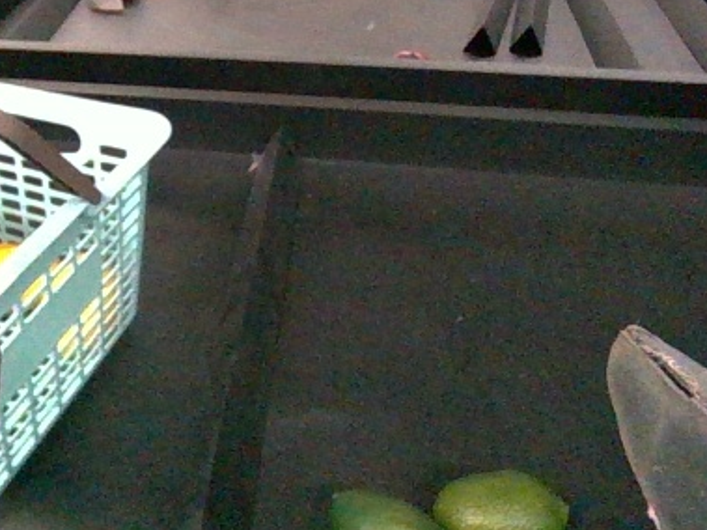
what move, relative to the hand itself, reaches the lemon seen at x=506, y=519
Roughly 15.3 centimetres right, 33.7 centimetres down and 21.3 centimetres forward.
